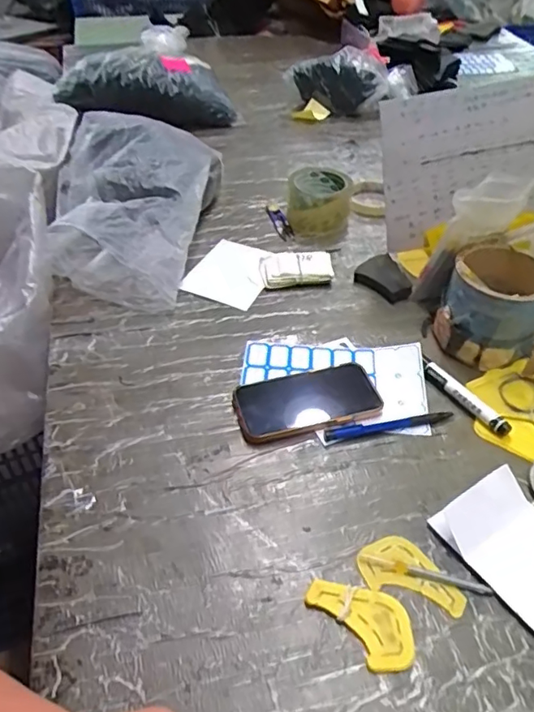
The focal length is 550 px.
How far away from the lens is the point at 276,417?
0.558 meters

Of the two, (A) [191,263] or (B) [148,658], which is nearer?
(B) [148,658]

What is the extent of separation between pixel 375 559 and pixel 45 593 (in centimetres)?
26.7

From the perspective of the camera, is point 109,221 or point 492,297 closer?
point 492,297

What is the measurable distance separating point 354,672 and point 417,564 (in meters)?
0.103

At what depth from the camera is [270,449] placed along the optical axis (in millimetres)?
541

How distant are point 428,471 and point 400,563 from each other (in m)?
0.105

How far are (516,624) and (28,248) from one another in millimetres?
659

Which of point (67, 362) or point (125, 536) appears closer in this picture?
point (125, 536)

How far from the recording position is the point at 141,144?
0.765 metres

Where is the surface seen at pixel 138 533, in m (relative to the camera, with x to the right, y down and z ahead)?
(-0.111, 0.152, 0.476)

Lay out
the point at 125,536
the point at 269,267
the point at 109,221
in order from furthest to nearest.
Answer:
the point at 269,267 → the point at 109,221 → the point at 125,536

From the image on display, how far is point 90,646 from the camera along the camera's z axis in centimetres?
40.6

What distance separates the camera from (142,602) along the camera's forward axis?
432mm

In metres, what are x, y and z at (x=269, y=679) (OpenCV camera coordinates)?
(0.001, 0.232, 0.397)

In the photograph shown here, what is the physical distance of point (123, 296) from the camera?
700 mm

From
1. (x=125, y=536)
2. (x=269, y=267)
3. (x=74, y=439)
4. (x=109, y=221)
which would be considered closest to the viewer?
(x=125, y=536)

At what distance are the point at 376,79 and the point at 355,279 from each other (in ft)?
2.141

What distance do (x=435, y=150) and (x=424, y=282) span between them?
0.164m

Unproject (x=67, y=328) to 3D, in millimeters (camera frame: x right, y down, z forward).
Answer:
(-240, -33, 667)

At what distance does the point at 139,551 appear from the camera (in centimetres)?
46.3

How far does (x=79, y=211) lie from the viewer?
0.675 m

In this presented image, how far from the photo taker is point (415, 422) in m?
0.571
